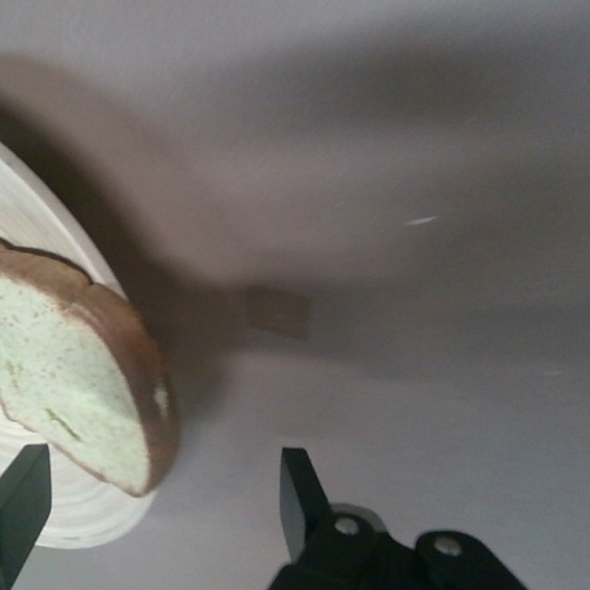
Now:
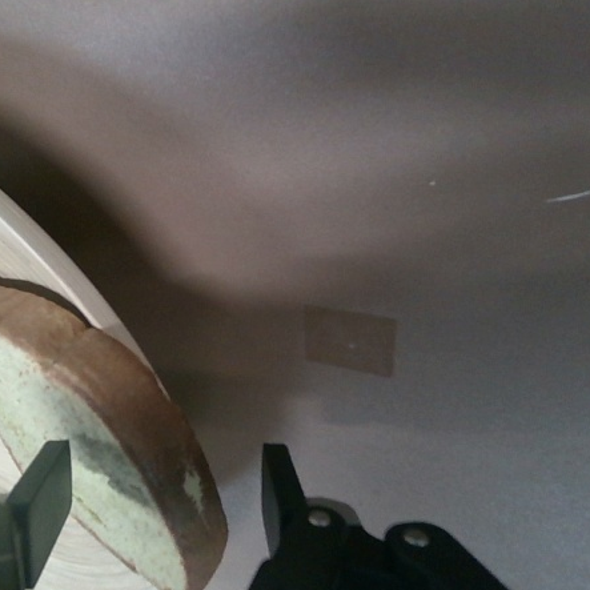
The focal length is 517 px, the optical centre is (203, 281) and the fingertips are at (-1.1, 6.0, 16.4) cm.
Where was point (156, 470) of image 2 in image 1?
[138, 382]
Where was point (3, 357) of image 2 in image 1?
[22, 302]
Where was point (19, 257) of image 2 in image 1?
[38, 228]
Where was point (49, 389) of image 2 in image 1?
[62, 324]
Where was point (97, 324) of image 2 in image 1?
[101, 280]
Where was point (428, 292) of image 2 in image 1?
[333, 280]
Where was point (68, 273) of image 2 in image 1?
[82, 241]
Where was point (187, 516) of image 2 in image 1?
[156, 418]
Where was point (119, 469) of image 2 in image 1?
[109, 383]
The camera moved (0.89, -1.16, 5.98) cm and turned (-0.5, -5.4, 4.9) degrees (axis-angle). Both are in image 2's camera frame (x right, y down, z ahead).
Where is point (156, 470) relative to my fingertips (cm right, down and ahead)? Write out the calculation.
Match in image 1: (138, 382)
Lens distortion: small
Without the rotation = (138, 382) rotated by (0.5, 5.4, -4.9) degrees = (196, 380)
Parallax in y = 380 - 470 = -90 px
Pixels from centre = 380 - 281 = 99 px
Depth = (focal length * move down - pixels from centre * move ahead) / parallax = (517 * (-1.16) - 99 * 5.98) / (-90) = (-599.72 - 592.02) / (-90) = -1191.74 / (-90) = 13.2 cm
Right of the camera = (x - centre x) * depth / focal length = (156 - 203) * 13.2 / 517 = -1.2 cm
Down from the camera = (y - centre y) * depth / focal length = (470 - 281) * 13.2 / 517 = 4.8 cm
Offset = (right, down, depth) - fingertips = (-1.2, 4.8, 13.2) - (-1.1, 6.0, 16.4) = (-0.1, -1.2, -3.2) cm
If I closed now, would that point be between the fingertips? maybe
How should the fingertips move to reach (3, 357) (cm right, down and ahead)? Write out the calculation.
Match in image 1: (22, 302)
Lens distortion: small
Without the rotation = (22, 302) rotated by (0.5, 5.4, -4.9) degrees = (77, 310)
Parallax in x = 77 - 3 = 74 px
Pixels from centre = 77 - 203 = -126 px
Depth = (focal length * move right - pixels from centre * move ahead) / parallax = (517 * 0.89 - (-126) * 5.98) / 74 = (460.13 - (-753.48)) / 74 = 1213.61 / 74 = 16.4 cm
Right of the camera = (x - centre x) * depth / focal length = (3 - 203) * 16.4 / 517 = -6.3 cm
Down from the camera = (y - centre y) * depth / focal length = (357 - 281) * 16.4 / 517 = 2.4 cm
Offset = (right, down, depth) - fingertips = (-6.3, 2.4, 16.4) - (-1.1, 6.0, 16.4) = (-5.2, -3.6, 0.0) cm
If I closed now, would that point be between the fingertips? no
